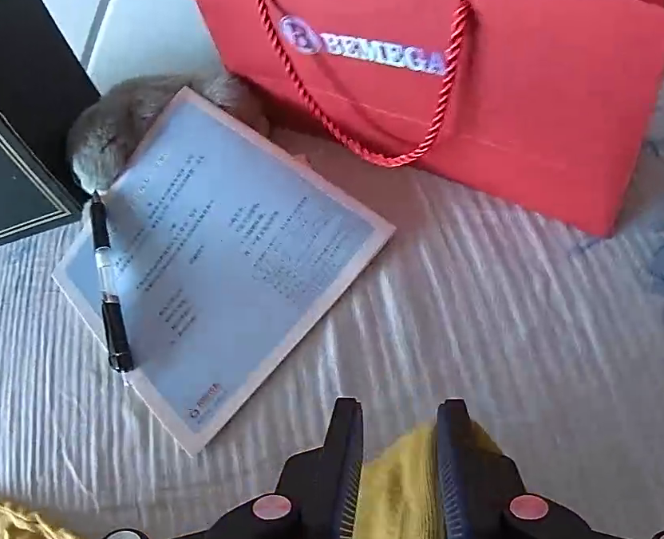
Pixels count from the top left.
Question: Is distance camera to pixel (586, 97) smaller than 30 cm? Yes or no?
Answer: Yes

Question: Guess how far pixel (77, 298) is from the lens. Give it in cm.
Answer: 31 cm

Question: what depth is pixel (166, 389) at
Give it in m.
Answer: 0.26 m

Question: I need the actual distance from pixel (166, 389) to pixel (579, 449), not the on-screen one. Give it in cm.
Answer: 22 cm

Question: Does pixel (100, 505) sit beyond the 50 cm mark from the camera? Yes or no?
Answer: No

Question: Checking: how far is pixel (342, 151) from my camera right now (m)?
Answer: 0.32 m

